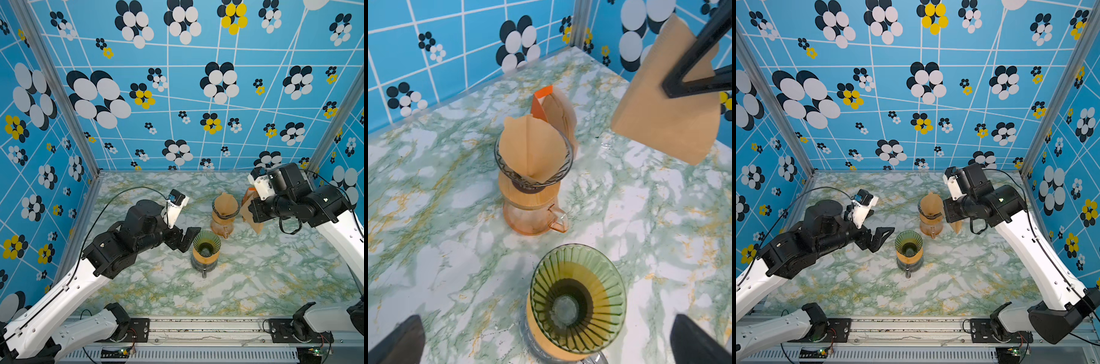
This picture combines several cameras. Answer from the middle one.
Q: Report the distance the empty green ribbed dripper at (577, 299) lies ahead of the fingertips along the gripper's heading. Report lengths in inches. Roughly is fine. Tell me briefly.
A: Looks like 6 inches.
